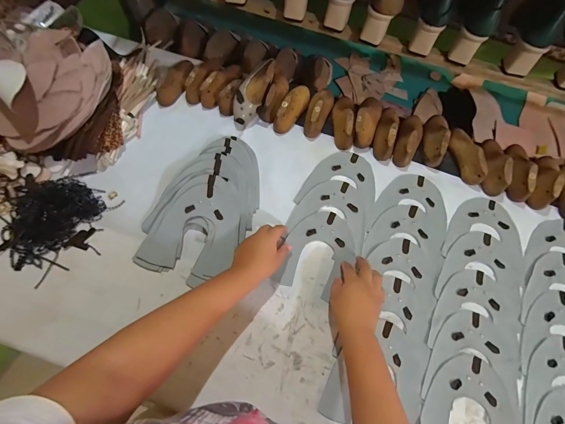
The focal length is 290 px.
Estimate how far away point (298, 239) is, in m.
0.544
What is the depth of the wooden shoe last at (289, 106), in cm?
65.0
